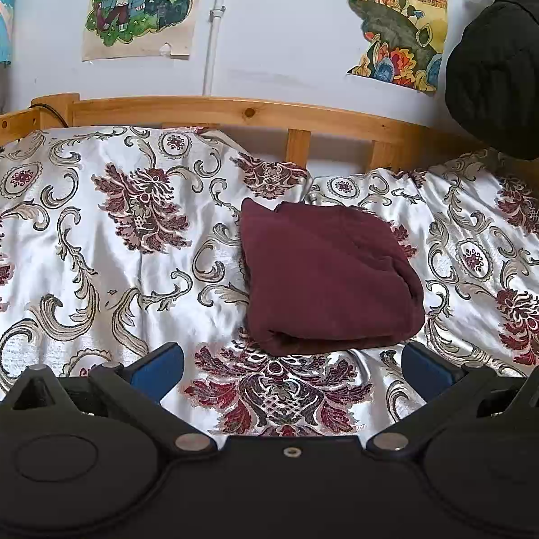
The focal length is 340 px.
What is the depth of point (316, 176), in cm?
68.0
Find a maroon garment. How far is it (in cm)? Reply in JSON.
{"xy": [325, 278], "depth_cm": 39.2}
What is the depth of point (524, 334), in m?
0.375
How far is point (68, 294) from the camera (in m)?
0.292
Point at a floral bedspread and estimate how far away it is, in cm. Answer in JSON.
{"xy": [85, 268], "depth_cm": 32.9}
